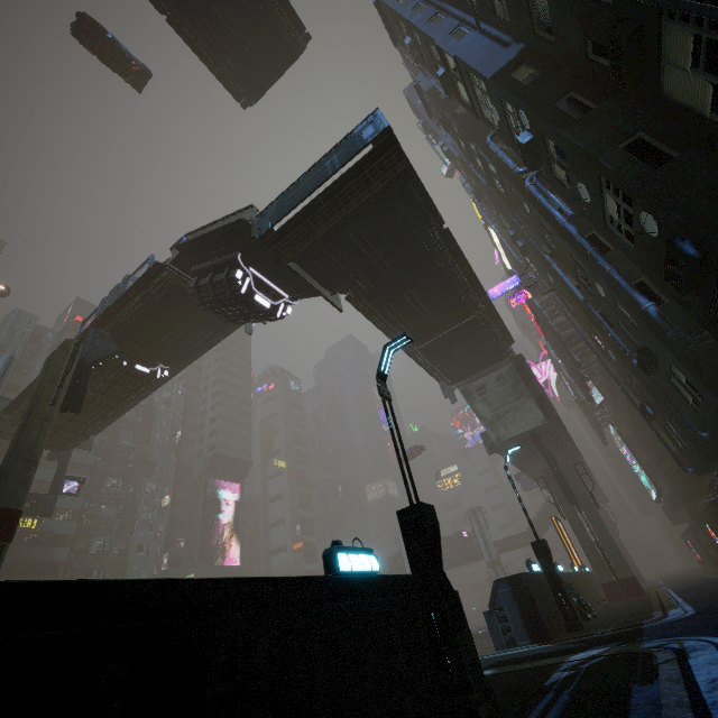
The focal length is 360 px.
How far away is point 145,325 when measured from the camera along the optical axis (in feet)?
65.9

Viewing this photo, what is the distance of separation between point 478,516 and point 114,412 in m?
55.8

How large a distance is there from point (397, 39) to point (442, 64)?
1214 cm

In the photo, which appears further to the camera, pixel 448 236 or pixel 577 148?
pixel 448 236

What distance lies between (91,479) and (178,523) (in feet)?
56.1

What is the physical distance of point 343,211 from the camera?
13.2 metres

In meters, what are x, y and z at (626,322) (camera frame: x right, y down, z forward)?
(10.19, -1.39, 13.67)

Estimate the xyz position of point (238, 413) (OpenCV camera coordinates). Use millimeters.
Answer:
(-25573, 11538, 76125)

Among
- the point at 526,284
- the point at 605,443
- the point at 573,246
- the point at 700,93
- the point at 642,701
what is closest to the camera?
the point at 642,701

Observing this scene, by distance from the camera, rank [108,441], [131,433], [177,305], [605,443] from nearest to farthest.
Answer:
1. [177,305]
2. [605,443]
3. [108,441]
4. [131,433]

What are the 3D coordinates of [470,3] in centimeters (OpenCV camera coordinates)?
(432, -1375, 1390)

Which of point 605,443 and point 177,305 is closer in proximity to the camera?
point 177,305

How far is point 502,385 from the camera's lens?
2631cm

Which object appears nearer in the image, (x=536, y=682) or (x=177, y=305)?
(x=536, y=682)

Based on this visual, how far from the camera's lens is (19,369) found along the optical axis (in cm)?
5109

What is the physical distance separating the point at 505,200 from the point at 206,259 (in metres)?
17.5

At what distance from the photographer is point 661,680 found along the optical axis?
479 centimetres

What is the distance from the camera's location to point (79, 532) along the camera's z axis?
4628 cm

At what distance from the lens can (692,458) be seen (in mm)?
15555

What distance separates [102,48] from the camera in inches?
925

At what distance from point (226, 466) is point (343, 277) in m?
62.2

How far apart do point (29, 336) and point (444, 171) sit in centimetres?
6739

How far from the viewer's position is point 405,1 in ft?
69.0
